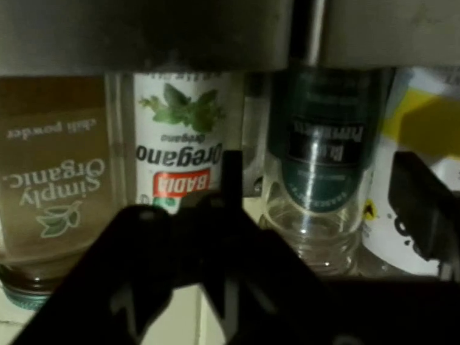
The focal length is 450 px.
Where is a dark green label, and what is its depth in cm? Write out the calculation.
Pixel: (319, 174)
Endpoints: (269, 133), (373, 143)
Size in pixels = sqrt((373 - 269)^2 + (143 - 133)^2) = 104 px
Real size ≈ 3.9 cm
Distance = focal length * real size / size in pixels = 450 * 3.9 / 104 = 16.9 cm
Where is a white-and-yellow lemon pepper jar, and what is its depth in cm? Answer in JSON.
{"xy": [456, 150], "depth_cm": 16.5}
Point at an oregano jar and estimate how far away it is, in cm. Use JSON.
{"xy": [179, 150], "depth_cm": 15.6}
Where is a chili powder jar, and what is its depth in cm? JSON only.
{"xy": [42, 163], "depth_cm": 13.5}
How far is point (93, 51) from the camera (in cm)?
10.1
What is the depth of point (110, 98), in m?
0.144
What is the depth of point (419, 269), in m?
0.187
